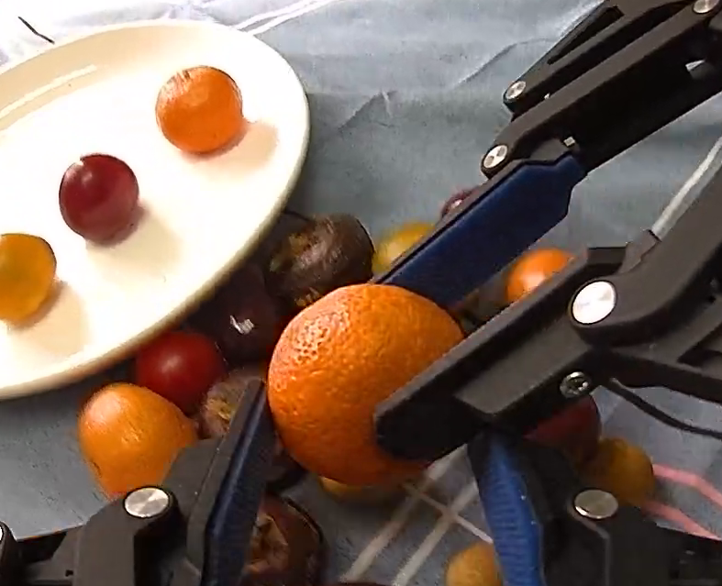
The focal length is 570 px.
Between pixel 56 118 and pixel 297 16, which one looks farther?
pixel 297 16

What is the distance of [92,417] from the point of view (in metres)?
0.16

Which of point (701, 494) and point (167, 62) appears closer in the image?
point (701, 494)

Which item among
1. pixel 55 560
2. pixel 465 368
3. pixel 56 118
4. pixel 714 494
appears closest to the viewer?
pixel 55 560

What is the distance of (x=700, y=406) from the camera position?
179 mm

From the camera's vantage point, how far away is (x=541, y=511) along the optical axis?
0.08 meters

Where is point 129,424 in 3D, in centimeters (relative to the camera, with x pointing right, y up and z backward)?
(-7.0, -4.0, -15.8)

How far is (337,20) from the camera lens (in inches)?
14.39

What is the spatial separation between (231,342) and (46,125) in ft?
0.71

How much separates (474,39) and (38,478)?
0.34 meters

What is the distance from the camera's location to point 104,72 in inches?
12.35

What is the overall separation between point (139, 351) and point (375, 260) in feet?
0.30

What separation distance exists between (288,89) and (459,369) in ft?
0.69

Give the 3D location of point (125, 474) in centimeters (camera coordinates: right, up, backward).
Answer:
(-7.1, -5.6, -15.4)

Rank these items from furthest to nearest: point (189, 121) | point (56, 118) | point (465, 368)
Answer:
point (56, 118)
point (189, 121)
point (465, 368)

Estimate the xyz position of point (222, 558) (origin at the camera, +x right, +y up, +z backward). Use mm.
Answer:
(-20, -39, -73)

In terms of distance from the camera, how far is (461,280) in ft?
0.42

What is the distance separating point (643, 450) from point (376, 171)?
0.572 ft

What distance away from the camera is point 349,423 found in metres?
0.10

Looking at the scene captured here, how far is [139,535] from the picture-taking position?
69mm

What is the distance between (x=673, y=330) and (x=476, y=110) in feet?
0.77

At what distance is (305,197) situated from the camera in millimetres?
262

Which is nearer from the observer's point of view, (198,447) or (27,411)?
(198,447)
